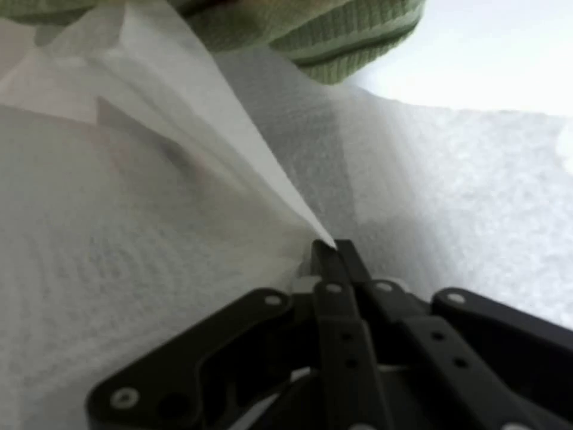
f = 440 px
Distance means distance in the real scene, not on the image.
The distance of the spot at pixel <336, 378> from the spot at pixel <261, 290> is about 0.043 m.
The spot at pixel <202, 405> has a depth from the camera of 0.086 m.
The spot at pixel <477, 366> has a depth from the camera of 0.090 m.
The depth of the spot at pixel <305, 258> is 0.184 m.
